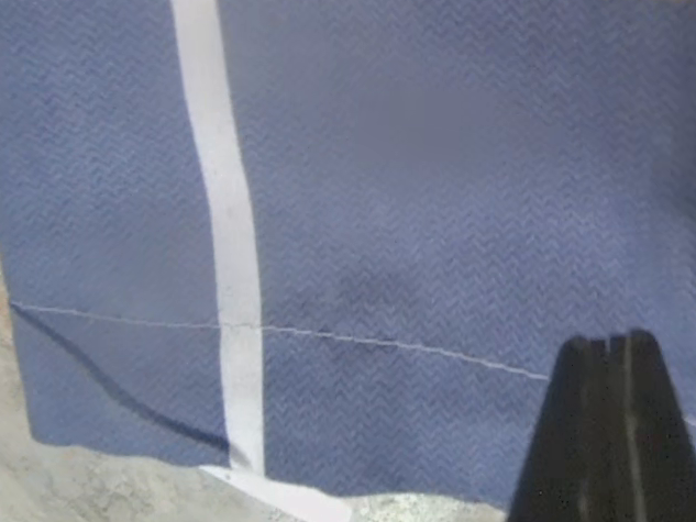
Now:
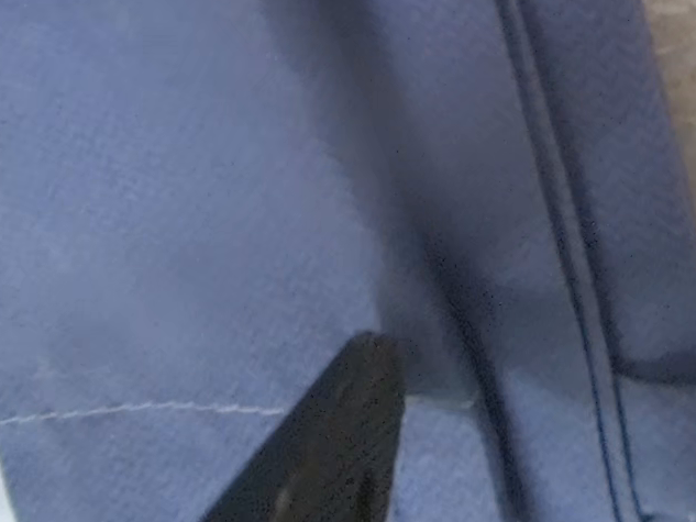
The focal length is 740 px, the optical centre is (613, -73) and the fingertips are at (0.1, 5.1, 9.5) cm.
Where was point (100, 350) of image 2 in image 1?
[388, 292]
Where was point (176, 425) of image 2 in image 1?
[438, 368]
